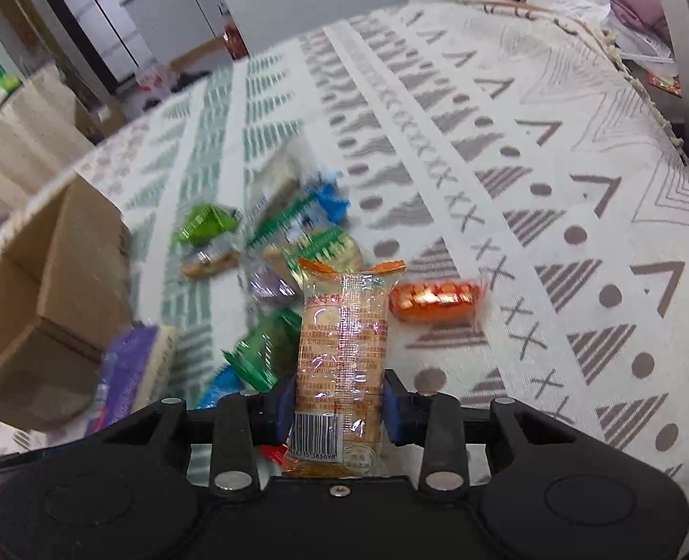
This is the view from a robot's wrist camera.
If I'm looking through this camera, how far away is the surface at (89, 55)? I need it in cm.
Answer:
The camera is 209.8 centimeters from the surface at (89, 55).
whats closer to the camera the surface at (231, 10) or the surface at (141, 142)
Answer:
It looks like the surface at (141, 142) is nearer.
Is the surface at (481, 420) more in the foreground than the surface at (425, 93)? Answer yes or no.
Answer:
Yes
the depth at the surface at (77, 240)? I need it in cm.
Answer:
Its depth is about 23.4 centimeters.
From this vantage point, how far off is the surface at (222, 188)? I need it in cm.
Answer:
Depth: 33.1 centimeters.
